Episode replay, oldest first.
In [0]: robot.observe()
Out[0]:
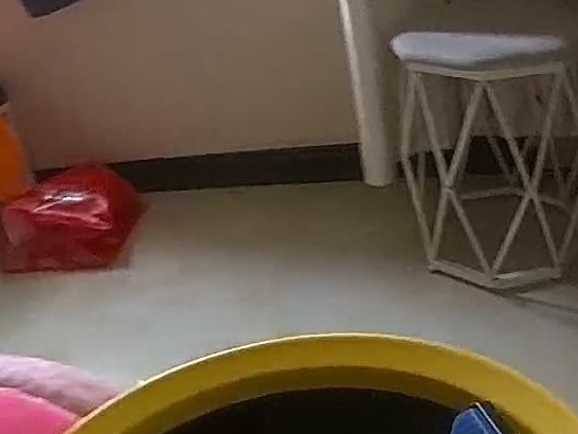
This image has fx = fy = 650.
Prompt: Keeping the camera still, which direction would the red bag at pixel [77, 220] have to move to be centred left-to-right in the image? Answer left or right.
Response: right

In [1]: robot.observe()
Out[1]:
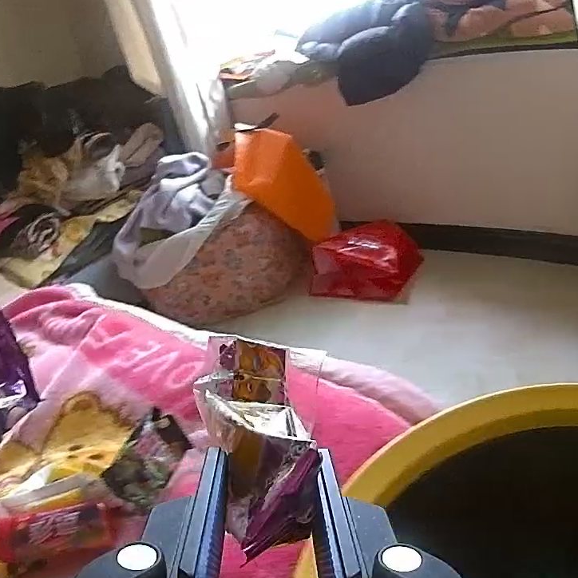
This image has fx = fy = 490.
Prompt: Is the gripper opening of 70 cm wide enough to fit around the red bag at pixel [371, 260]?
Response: yes

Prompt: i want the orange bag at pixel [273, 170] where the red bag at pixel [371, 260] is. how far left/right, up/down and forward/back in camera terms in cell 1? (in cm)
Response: right by 30.0 cm, down by 28.8 cm, back by 1.3 cm

